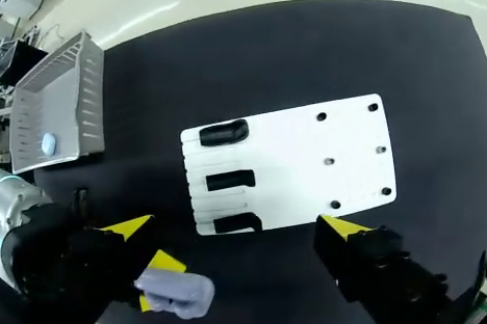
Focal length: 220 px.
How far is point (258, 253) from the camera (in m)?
0.287
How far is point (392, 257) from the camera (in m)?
0.059
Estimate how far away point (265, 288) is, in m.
0.281
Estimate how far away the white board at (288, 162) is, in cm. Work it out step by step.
Actual span ≈ 15.6 cm
Edges: (279, 111), (300, 224)
Apparent span = √((300 − 279)² + (224 − 111)²) = 115 px
Depth = focal length × actual span ÷ apparent span = 220 × 15.6 ÷ 115 = 29.8 cm
